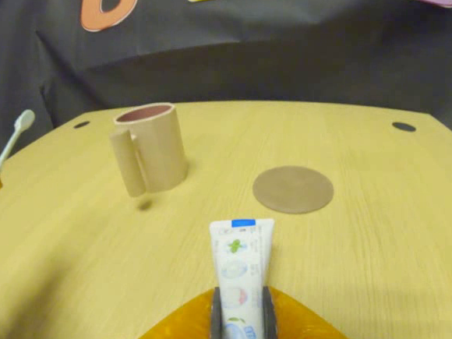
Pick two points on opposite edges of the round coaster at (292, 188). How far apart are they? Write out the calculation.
True size ≈ 9.4 cm
Edges: (252, 189), (333, 189)
Size in pixels = 333 - 252 = 81 px
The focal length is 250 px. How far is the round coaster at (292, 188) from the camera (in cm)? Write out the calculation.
Distance = focal length × true size / size in pixels = 250 × 9.4 / 81 = 29.0 cm
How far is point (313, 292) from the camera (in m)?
0.168
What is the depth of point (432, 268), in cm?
16.5
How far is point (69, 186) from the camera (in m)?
0.323
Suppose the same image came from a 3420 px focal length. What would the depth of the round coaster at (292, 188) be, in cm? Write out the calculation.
Distance = focal length × true size / size in pixels = 3420 × 9.4 / 81 = 396.9 cm
